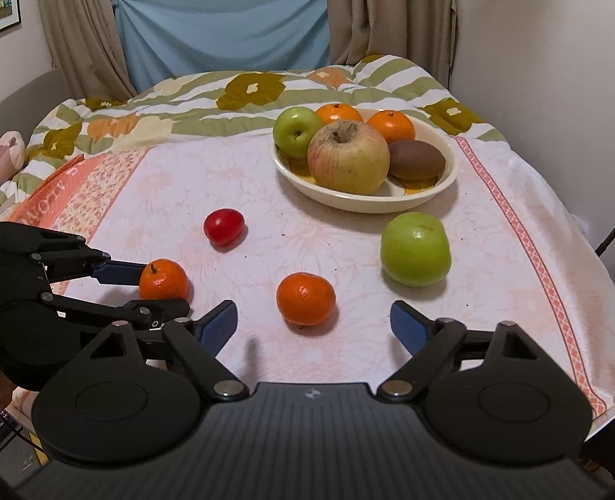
### Find the distance between the cream bowl at column 364, row 203 and the camera. Reply in plain English.
The cream bowl at column 364, row 203 sits 22.2 cm from the camera.

### Find the distance between the loose green apple at column 415, row 248 and the camera. Reply in plain English.
The loose green apple at column 415, row 248 sits 17.6 cm from the camera.

### Find the distance between the small red fruit at column 224, row 226 and the camera. Reply in plain English.
The small red fruit at column 224, row 226 sits 22.5 cm from the camera.

### Find the distance between the flowered quilt at column 192, row 100 and the camera. Reply in plain English.
The flowered quilt at column 192, row 100 sits 93.2 cm from the camera.

### Find the distance between the spot at pixel column 359, row 44 and the camera. Reply in plain English.
The spot at pixel column 359, row 44 sits 103.4 cm from the camera.

